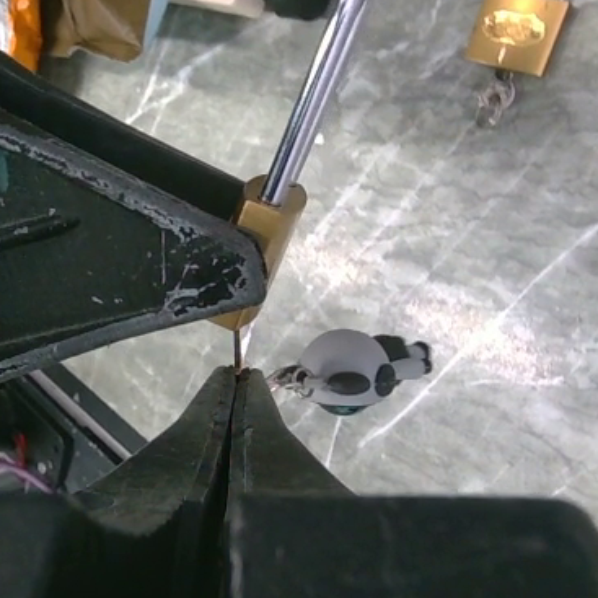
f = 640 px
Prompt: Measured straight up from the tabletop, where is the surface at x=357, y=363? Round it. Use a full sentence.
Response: Measured up from the tabletop, the surface at x=357, y=363 is at 6 inches.

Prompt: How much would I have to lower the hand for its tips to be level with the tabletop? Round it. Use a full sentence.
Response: To bring its tips level with the tabletop, the hand must descend 8 inches.

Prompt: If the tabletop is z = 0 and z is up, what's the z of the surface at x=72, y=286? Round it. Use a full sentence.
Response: Relative to the tabletop, the height of the surface at x=72, y=286 is 9 inches.

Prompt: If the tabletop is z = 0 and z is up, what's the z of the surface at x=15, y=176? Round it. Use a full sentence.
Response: The surface at x=15, y=176 is 10 inches above the tabletop.

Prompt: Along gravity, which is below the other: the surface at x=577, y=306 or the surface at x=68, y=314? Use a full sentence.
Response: The one that's lower is the surface at x=577, y=306.

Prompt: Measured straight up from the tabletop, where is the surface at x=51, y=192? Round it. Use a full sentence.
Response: Relative to the tabletop, the height of the surface at x=51, y=192 is 9 inches.

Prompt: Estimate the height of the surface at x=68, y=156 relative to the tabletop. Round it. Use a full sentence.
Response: Measured up from the tabletop, the surface at x=68, y=156 is at 9 inches.

